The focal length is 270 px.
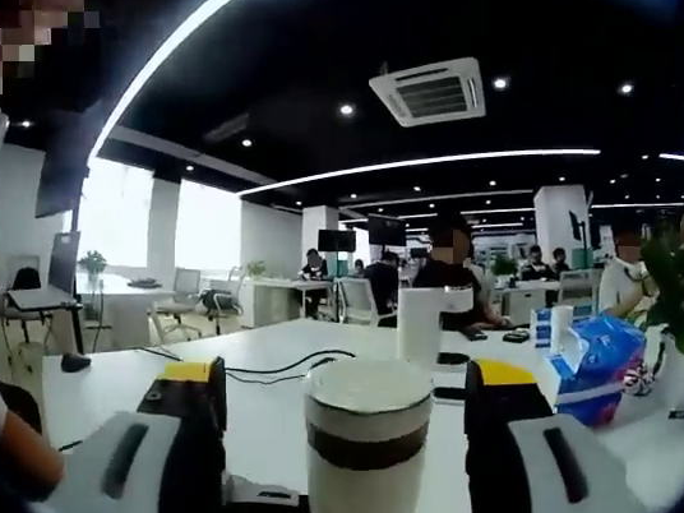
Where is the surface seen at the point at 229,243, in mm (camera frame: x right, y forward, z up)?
(-2523, 5650, 281)

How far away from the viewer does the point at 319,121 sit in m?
3.356

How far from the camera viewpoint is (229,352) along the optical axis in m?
0.749

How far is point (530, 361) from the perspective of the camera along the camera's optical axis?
573 millimetres

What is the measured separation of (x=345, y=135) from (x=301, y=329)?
3.338 metres

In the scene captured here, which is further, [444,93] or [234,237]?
[234,237]

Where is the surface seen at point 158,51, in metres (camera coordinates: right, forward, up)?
(-1.494, 1.301, 1.630)

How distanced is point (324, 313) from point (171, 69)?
13.775 ft

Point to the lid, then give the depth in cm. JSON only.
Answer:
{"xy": [369, 403], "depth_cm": 9.3}

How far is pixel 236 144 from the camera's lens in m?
3.934

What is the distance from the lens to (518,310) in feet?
8.076

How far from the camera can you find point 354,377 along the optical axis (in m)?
0.116

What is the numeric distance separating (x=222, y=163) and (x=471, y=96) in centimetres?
428.3

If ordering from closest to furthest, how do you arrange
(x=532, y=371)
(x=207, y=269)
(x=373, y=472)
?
(x=373, y=472) → (x=532, y=371) → (x=207, y=269)

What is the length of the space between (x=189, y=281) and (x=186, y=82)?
2611 mm

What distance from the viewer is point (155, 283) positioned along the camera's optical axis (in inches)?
87.77

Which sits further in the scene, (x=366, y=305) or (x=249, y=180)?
(x=249, y=180)

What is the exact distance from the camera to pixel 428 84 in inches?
80.73
